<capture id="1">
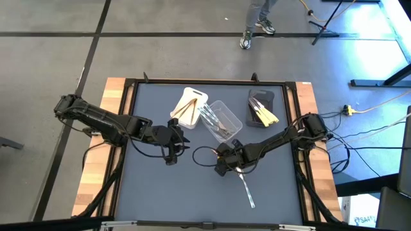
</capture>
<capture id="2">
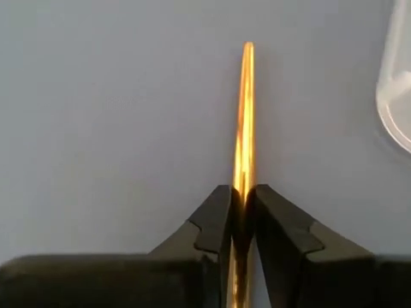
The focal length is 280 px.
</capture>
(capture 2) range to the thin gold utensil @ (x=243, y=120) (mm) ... 109
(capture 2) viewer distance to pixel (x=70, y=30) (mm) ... 129
